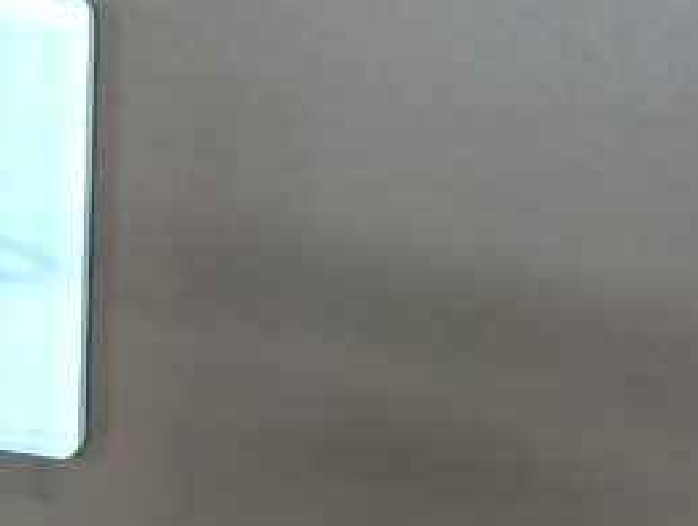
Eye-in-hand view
Q1. What's the camera depth reading for the surface at column 36, row 12? Measure in cm. Just the number.
A1. 53

Q2. So how far away from us is the surface at column 672, row 524 in this picture? Measure in cm. Just the number.
A2. 52

Q3. Estimate how far from the lens the surface at column 440, row 252 is. Measure in cm. Just the number.
A3. 52

Q4. For this image, determine the depth of the surface at column 443, row 182. Measure in cm. Just the number.
A4. 52

